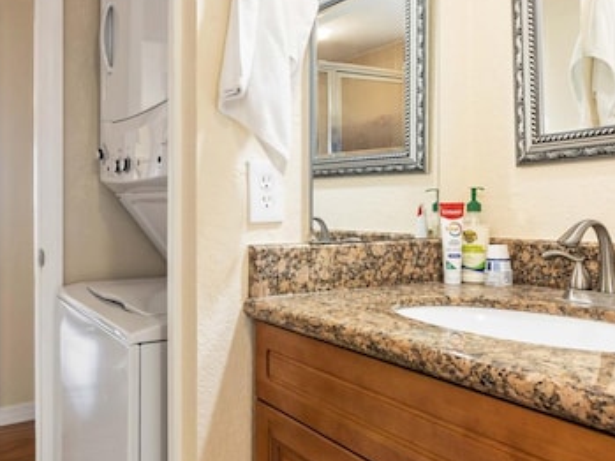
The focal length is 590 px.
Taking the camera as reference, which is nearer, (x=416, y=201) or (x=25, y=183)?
(x=416, y=201)

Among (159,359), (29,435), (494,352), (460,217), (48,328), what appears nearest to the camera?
(494,352)

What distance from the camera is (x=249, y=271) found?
1127mm

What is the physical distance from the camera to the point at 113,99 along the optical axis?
5.58 ft

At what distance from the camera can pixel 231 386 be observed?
111 centimetres

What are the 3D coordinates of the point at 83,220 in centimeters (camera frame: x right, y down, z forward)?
(-75, -3, 190)

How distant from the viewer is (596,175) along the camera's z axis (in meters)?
1.31

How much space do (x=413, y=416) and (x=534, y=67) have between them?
95 cm

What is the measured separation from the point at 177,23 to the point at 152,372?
68 centimetres

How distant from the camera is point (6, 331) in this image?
2.89 m

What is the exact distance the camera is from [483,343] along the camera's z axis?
2.56 ft

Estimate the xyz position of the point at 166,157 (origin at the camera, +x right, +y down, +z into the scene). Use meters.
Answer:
(-0.31, -0.16, 1.26)

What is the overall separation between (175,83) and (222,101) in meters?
0.10

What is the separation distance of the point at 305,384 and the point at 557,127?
82 cm

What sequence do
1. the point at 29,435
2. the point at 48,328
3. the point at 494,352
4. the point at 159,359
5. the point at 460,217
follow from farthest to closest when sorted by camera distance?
1. the point at 29,435
2. the point at 48,328
3. the point at 460,217
4. the point at 159,359
5. the point at 494,352

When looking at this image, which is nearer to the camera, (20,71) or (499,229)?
(499,229)

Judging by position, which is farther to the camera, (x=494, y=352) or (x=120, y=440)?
(x=120, y=440)

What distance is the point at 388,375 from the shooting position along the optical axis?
0.83 metres

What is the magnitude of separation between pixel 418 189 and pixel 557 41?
1.41 feet

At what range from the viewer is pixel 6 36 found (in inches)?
115

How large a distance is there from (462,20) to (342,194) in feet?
1.89

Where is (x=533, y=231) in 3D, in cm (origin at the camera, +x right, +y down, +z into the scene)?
(51, 1, 142)

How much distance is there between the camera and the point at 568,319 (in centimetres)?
110
